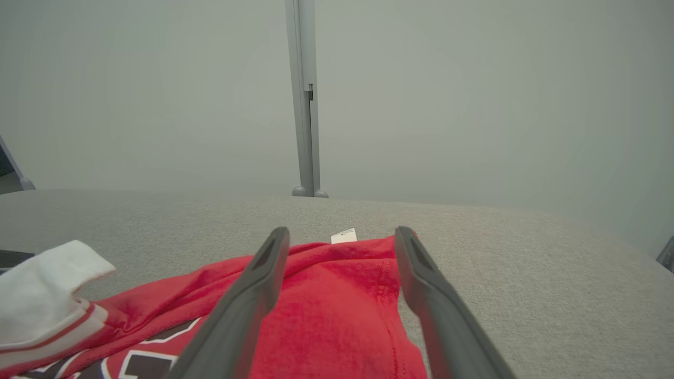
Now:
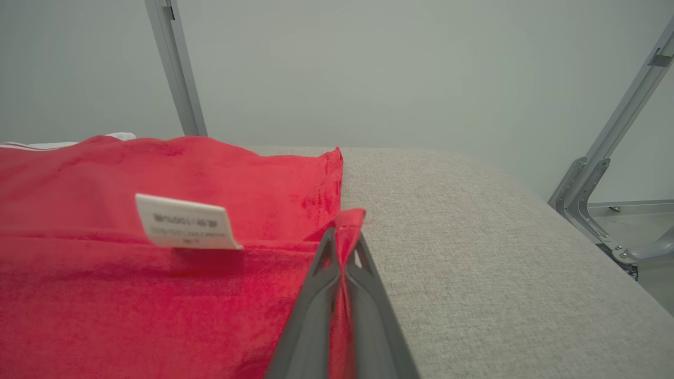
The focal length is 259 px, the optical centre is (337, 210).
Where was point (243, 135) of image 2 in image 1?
[347, 187]
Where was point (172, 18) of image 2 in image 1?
[311, 99]
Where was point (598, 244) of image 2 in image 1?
out of view
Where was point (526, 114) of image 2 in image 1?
[626, 175]
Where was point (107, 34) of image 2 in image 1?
[258, 108]
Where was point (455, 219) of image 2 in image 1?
[591, 279]
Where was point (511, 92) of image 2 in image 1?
[609, 154]
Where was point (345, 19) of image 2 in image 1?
[449, 96]
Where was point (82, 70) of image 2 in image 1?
[234, 133]
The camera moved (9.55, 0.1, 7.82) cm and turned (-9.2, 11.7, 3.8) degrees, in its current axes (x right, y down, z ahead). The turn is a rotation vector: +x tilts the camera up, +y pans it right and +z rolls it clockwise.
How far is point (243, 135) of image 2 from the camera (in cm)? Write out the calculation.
In image 1: (347, 187)
Lens distortion: small
With the camera's turn undone = (347, 187) rotated by (9.2, -11.7, -3.8) degrees = (290, 145)
Parallax in x = 290 - 243 = 47 px
Pixels from centre = 290 - 337 = -47 px
Depth = (focal length * move right - pixels from centre * move ahead) / parallax = (259 * 9.55 - (-47) * 7.82) / 47 = (2473.45 - (-367.54)) / 47 = 2840.99 / 47 = 60.4 cm
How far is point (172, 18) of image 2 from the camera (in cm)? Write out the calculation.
In image 1: (311, 99)
Lens distortion: too large to triangulate
Depth ≈ 46.0 cm
